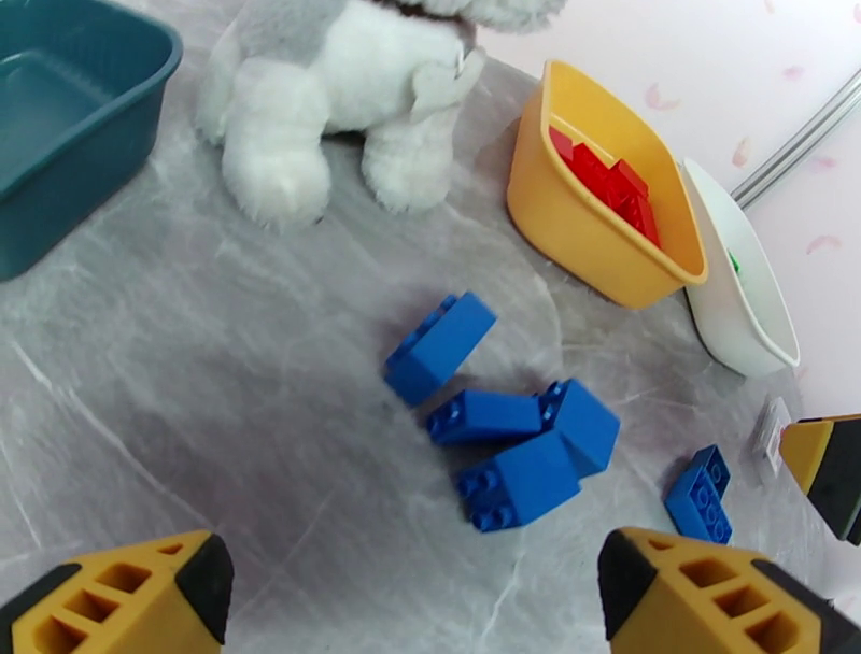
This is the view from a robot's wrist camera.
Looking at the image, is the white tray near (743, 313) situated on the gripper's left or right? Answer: Right
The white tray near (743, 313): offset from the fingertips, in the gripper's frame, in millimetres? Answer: Right 270 millimetres / down 36 millimetres / forward 217 millimetres
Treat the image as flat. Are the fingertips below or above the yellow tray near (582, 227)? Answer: Below
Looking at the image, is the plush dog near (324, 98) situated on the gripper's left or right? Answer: Left
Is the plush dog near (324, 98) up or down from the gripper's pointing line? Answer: Up
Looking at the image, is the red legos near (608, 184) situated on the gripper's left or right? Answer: Right
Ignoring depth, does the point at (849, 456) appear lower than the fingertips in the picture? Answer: No
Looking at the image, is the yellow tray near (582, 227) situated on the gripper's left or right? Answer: Right
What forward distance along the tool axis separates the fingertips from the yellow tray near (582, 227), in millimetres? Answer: Approximately 197 millimetres
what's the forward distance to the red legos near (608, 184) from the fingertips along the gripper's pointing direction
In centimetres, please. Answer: Approximately 30.8 centimetres
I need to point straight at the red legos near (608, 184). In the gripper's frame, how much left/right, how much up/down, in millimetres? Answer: Right 163 millimetres / up 42 millimetres
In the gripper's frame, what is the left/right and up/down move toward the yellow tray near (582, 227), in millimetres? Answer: Right 98 millimetres / up 27 millimetres
